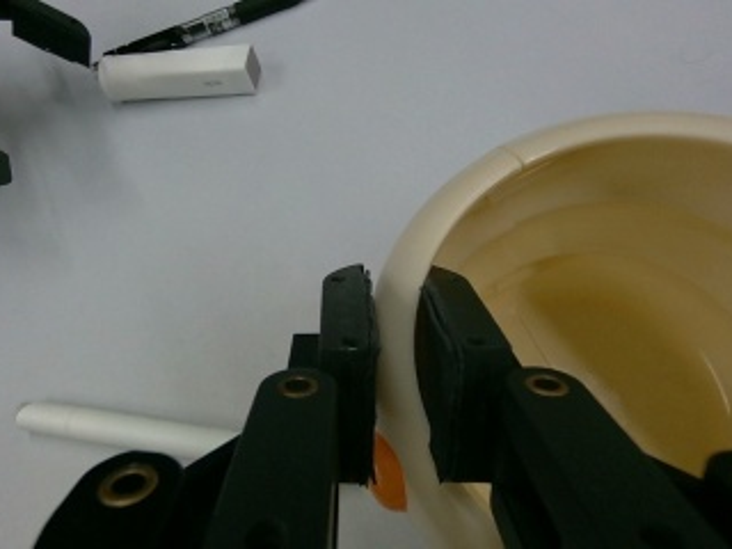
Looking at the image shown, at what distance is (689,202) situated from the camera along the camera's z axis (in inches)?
5.07

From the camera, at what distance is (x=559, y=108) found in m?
0.232

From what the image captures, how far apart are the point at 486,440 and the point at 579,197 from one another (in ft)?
0.298

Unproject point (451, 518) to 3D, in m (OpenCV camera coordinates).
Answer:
(0.014, 0.039, 0.080)

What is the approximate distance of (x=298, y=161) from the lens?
244 millimetres

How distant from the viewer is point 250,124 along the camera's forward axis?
10.28 inches

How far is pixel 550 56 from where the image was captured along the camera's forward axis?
24.6 cm

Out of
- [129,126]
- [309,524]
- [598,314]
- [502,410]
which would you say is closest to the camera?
[309,524]

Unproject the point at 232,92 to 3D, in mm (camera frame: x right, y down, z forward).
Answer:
(-73, -99, 268)

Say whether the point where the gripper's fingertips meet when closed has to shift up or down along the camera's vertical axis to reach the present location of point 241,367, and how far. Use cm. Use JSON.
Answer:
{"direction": "down", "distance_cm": 3.2}

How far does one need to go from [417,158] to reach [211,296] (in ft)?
0.372

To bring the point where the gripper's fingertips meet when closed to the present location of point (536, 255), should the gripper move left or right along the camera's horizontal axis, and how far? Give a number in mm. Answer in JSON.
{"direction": "right", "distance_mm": 52}

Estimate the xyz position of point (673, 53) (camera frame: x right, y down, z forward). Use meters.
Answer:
(0.142, -0.102, 0.234)

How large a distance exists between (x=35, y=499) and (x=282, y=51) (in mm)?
250

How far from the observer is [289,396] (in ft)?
0.222

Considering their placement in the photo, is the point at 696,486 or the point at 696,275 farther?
the point at 696,275

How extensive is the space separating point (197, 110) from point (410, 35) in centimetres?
12.4

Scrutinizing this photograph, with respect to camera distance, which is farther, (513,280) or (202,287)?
(202,287)

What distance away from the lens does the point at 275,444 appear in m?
0.058

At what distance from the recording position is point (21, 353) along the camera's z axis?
22.3cm

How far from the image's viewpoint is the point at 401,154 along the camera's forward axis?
23.6cm

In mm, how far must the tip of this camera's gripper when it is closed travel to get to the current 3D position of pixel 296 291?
106

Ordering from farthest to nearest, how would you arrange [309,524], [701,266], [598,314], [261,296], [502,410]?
[261,296], [598,314], [701,266], [502,410], [309,524]

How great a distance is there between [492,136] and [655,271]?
0.101 m

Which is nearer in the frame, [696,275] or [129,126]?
[696,275]

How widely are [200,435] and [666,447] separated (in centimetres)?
15.9

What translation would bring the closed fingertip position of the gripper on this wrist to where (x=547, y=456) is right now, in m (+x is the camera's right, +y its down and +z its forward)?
(0.016, 0.014, -0.055)
